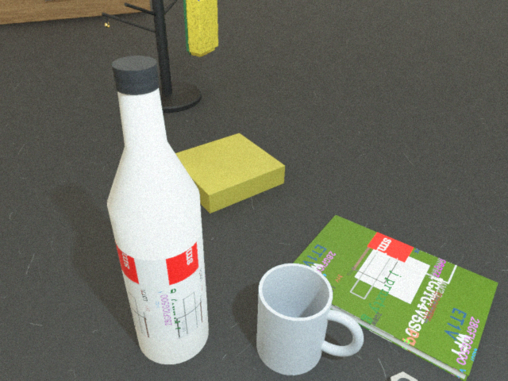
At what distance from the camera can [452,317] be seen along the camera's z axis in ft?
1.573

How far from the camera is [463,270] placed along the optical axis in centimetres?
53.8

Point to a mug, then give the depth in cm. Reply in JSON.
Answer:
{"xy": [298, 336], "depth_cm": 39.3}

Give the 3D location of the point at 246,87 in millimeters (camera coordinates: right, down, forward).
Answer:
(-18, -248, 1029)

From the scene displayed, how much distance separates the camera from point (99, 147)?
0.787m

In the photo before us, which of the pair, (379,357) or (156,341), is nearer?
(156,341)

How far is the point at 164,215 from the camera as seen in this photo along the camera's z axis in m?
0.330

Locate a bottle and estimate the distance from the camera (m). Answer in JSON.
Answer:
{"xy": [156, 224], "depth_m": 0.329}

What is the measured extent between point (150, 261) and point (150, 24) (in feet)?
4.283

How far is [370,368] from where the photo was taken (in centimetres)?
43.8

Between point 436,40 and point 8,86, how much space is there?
1.251 m

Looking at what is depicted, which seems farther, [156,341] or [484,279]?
[484,279]

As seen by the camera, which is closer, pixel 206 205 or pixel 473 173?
pixel 206 205

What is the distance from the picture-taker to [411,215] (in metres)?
0.643

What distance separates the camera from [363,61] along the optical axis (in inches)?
47.18

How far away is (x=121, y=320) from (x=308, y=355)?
213 millimetres

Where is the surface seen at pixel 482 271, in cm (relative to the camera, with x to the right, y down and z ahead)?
(29.7, 10.5, 55.3)

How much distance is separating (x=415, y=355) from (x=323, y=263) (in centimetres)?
14.7

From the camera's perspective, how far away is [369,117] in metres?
0.913
